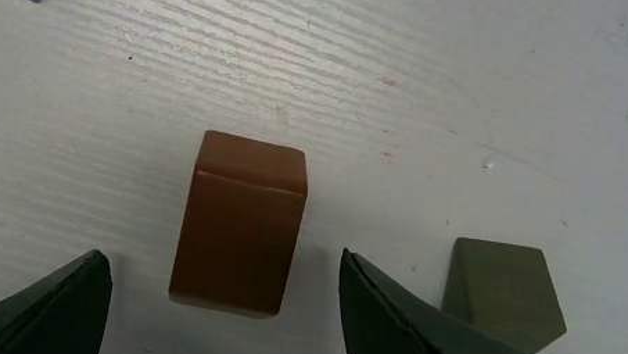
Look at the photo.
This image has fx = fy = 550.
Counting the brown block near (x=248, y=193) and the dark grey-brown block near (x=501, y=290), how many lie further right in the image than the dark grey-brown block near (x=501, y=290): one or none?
none
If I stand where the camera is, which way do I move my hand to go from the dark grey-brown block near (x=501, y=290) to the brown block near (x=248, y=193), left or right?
left
